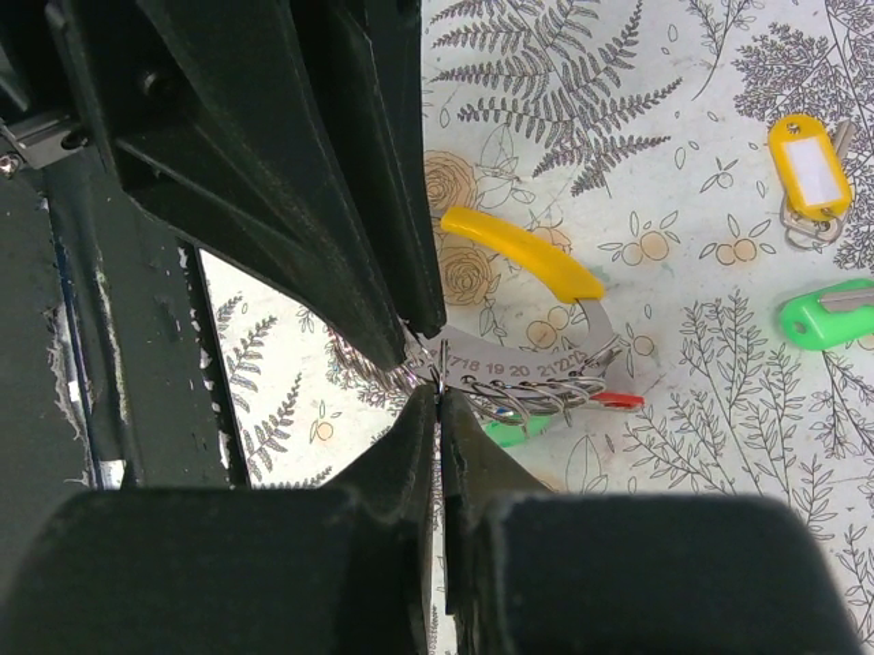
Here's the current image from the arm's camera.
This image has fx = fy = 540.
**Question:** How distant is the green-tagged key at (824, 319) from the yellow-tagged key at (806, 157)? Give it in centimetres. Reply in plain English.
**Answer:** The direct distance between the yellow-tagged key at (806, 157) and the green-tagged key at (824, 319) works out to 7.0 centimetres.

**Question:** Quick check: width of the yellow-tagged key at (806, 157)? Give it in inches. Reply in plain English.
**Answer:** The width across the yellow-tagged key at (806, 157) works out to 0.9 inches.

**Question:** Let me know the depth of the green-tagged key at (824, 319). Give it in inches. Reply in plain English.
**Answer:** The distance between the lens and the green-tagged key at (824, 319) is 8.0 inches.

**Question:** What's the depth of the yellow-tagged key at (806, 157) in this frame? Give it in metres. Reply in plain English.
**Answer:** From the lens, the yellow-tagged key at (806, 157) is about 0.218 metres away.

